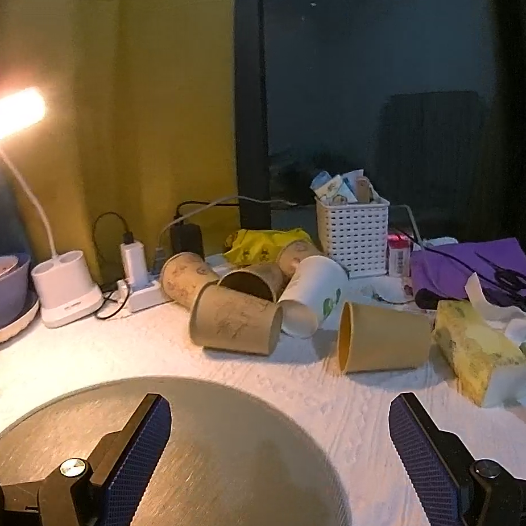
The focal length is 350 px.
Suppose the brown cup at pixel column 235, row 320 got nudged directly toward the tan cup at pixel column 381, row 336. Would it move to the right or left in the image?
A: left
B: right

B

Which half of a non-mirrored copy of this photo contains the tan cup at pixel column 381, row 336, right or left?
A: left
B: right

B

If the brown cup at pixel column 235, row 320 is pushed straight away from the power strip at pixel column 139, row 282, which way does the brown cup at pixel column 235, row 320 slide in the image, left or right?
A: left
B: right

B

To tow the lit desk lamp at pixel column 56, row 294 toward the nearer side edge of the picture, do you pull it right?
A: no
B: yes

A

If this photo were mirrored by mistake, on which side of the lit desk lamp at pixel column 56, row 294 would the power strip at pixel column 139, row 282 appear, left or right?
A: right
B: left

B

